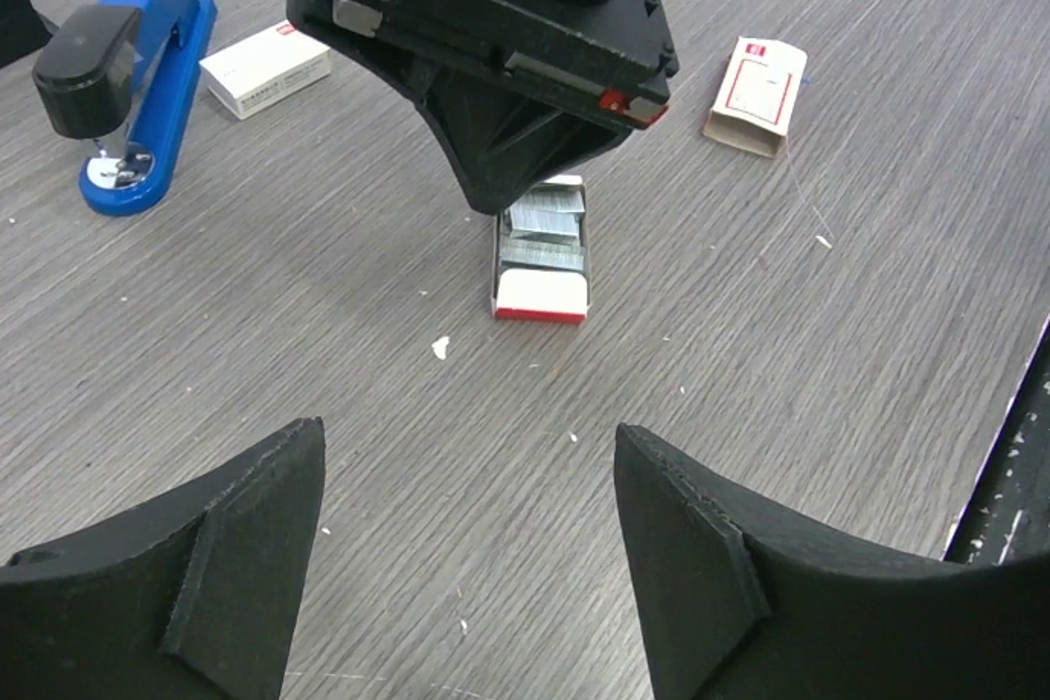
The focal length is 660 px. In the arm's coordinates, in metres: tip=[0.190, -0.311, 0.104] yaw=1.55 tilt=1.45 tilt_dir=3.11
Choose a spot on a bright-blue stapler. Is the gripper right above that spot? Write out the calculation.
Bright-blue stapler: at (115, 73)
Spot straight below the gripper: (458, 553)
Gap right in the picture ≈ -0.138 m
Gap up in the picture ≈ 0.165 m
Picture right, in the arm's axes = (cos(yaw), sin(yaw)) = (cos(1.55), sin(1.55)) = (0.021, 1.000)
Picture up, in the arm's axes = (-sin(yaw), cos(yaw)) = (-1.000, 0.021)
Move = gap right × picture right + gap up × picture up = -0.138 × (0.021, 1.000) + 0.165 × (-1.000, 0.021) = (-0.168, -0.135) m
New position = tip + move = (0.190, -0.311) + (-0.168, -0.135) = (0.022, -0.446) m
Distance to move = √((-0.168)² + (-0.135)²) = 0.216 m
Lined up (within 0.02 m)? 0.216 ≥ 0.02, so no
